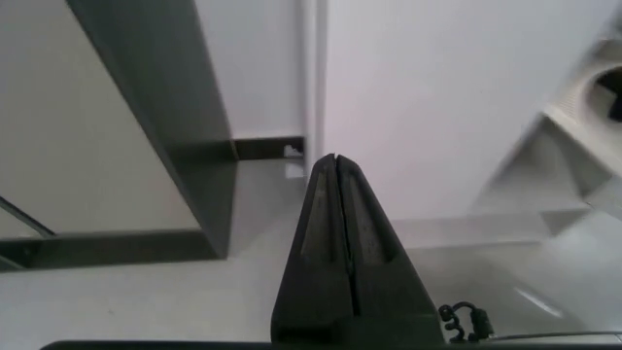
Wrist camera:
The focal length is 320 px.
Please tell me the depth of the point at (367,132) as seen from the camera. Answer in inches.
Somewhere near 12.1 in.
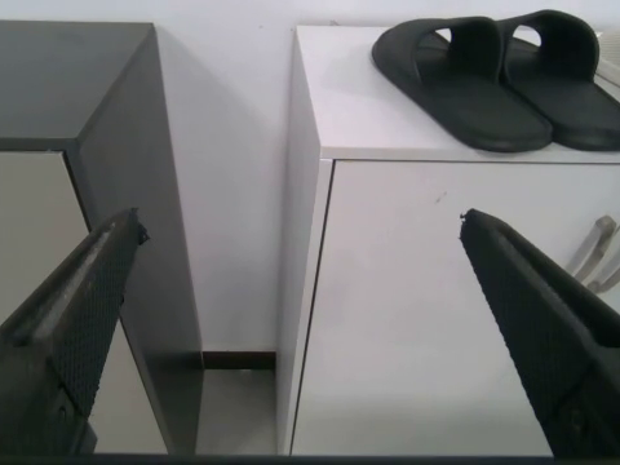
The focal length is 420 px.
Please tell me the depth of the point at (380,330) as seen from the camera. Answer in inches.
Somewhere near 13.6 in.
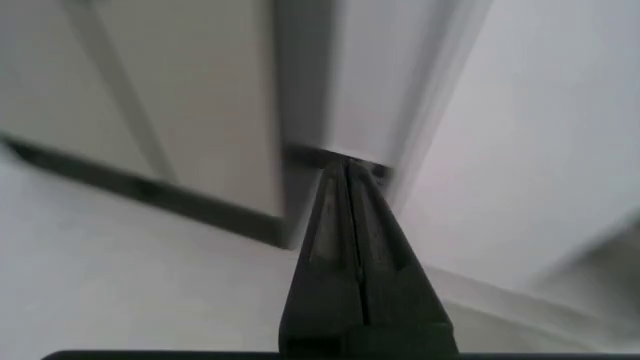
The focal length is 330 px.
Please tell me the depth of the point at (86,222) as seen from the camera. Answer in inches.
Somewhere near 28.6 in.
